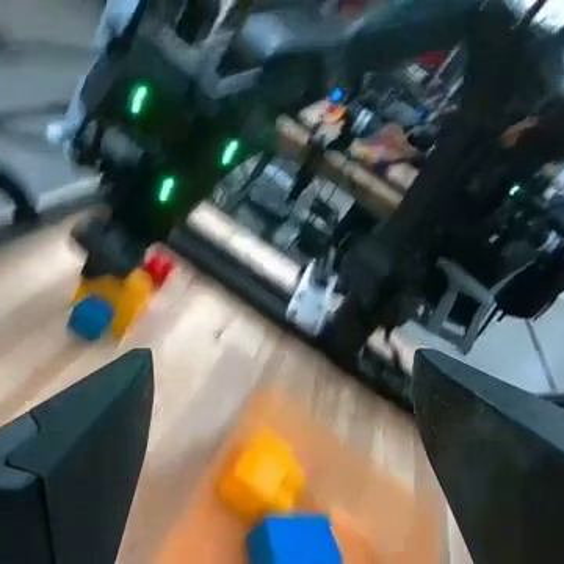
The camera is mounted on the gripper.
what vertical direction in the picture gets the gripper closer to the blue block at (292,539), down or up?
down

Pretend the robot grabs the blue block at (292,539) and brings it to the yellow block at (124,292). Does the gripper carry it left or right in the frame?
left

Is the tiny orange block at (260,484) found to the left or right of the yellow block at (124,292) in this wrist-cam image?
right

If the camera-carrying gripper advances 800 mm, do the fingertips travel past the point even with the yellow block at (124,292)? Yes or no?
yes

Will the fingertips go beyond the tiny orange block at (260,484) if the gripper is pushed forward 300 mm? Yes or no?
yes

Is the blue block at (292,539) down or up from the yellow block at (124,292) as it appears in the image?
down

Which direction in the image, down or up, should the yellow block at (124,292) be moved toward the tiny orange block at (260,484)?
down

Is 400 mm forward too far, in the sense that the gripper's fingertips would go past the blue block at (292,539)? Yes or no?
yes

